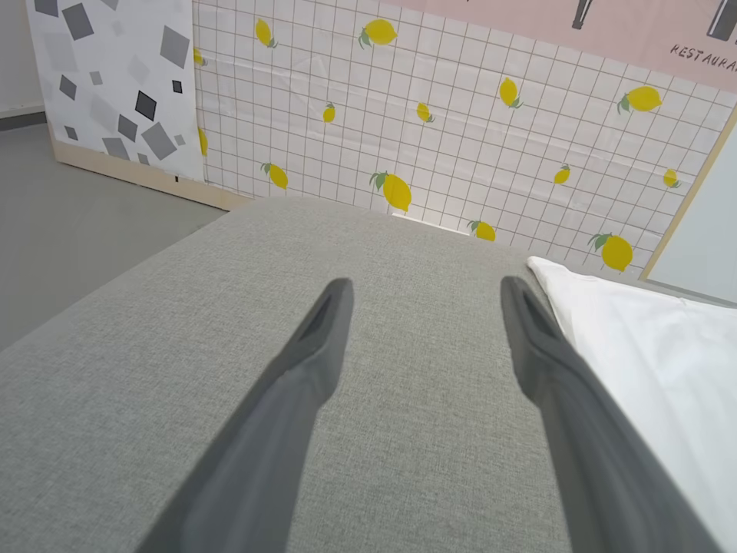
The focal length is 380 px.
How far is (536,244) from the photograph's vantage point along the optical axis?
0.917 meters

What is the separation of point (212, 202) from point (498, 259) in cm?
99.8

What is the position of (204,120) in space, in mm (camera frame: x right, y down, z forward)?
(-437, -420, 1035)

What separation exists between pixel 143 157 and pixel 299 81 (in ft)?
1.913

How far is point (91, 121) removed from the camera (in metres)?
1.164

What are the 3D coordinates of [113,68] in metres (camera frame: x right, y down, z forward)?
(-0.687, -0.562, 1.040)

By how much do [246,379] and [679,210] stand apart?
0.984 metres

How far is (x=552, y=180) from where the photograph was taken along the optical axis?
834 mm

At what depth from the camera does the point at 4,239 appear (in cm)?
97.8

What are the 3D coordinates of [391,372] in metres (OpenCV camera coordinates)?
(0.016, 0.065, 0.257)

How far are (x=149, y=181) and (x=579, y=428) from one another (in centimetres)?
139.4

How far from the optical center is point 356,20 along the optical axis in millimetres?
794

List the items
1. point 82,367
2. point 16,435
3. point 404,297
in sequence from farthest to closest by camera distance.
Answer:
1. point 404,297
2. point 82,367
3. point 16,435

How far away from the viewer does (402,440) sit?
0.219 meters

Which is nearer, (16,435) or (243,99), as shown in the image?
(16,435)

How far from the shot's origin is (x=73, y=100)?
1141 mm

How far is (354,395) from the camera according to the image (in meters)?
0.241

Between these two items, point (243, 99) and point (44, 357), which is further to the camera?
point (243, 99)

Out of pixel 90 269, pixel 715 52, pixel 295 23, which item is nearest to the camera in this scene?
pixel 715 52

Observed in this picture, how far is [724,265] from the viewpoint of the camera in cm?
92.7

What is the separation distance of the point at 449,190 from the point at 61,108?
1.192 metres

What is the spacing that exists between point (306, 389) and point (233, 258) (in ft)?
1.003

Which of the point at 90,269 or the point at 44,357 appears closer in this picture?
the point at 44,357
